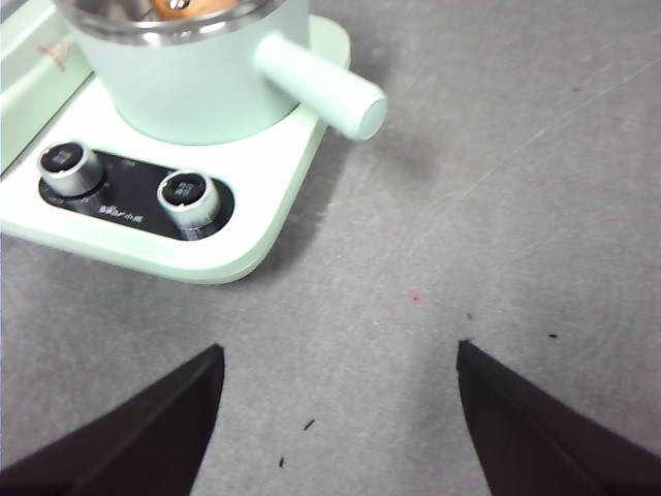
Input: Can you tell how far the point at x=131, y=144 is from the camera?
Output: ~33.0 cm
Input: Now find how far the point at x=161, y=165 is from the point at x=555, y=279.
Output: ~28.1 cm
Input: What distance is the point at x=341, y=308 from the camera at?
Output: ~31.9 cm
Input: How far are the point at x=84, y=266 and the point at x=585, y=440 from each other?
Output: ~35.0 cm
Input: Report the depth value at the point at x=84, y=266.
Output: ~34.2 cm
